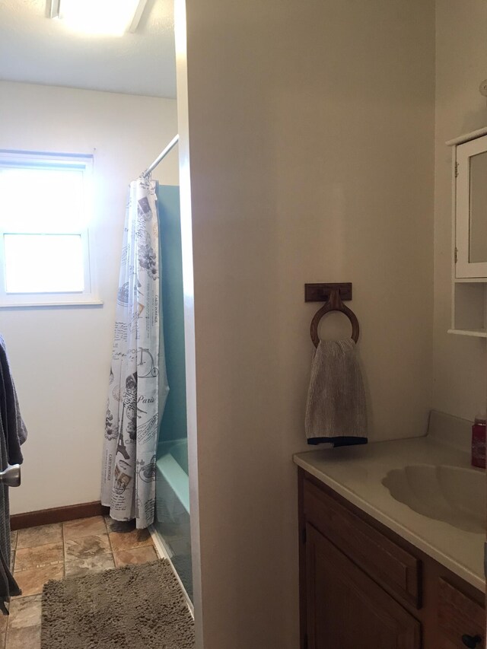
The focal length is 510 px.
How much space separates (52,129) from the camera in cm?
285

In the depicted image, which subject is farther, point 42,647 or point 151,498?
point 151,498

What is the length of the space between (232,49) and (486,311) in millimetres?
1087

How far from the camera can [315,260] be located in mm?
1627

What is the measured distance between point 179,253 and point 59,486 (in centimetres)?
152

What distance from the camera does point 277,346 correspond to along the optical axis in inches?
63.1

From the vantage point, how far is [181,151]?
60.9 inches

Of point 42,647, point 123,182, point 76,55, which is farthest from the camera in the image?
point 123,182

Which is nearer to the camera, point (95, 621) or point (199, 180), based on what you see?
point (199, 180)

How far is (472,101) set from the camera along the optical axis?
1.58m

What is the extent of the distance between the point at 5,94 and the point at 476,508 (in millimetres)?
2914

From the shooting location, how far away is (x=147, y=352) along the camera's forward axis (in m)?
2.66

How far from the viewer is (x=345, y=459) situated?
5.21 feet

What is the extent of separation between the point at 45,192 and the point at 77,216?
0.22m

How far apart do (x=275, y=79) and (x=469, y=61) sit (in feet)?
1.98

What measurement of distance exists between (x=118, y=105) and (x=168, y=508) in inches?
87.8

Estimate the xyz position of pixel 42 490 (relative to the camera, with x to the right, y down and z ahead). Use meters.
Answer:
(-1.15, 0.95, 2.95)

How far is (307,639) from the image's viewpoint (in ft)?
5.35

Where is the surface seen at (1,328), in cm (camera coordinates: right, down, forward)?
(-134, 2, 283)

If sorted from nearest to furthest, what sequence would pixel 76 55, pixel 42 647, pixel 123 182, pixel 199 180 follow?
pixel 199 180
pixel 42 647
pixel 76 55
pixel 123 182

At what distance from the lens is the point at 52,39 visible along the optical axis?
2.28 metres

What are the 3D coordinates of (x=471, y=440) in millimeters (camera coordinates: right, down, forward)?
(708, 360, 1595)
